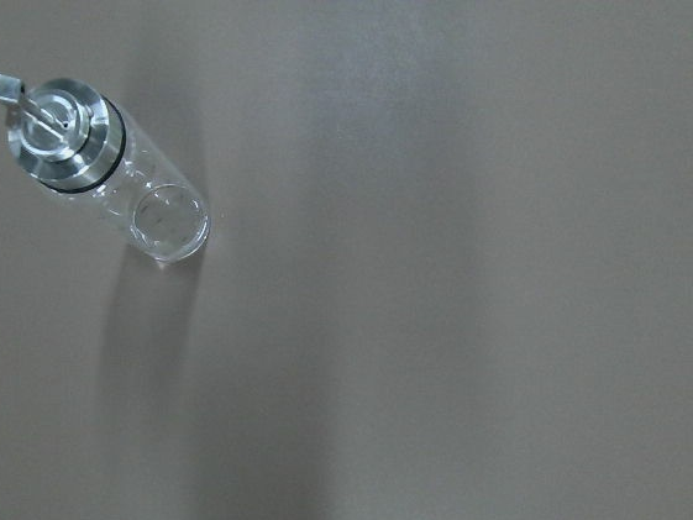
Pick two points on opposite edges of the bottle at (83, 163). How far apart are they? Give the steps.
Real size ≈ 5.6 cm
Opposite edges: (51, 195), (131, 118)
Size in the image = √((131 - 51)² + (195 - 118)²) = 111 px
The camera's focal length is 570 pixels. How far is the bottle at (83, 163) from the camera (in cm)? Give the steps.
Depth = focal length · real size / size in the image = 570 · 5.6 / 111 = 28.8 cm
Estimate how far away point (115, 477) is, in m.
0.410
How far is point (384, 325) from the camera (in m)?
0.407
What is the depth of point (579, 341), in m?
0.394
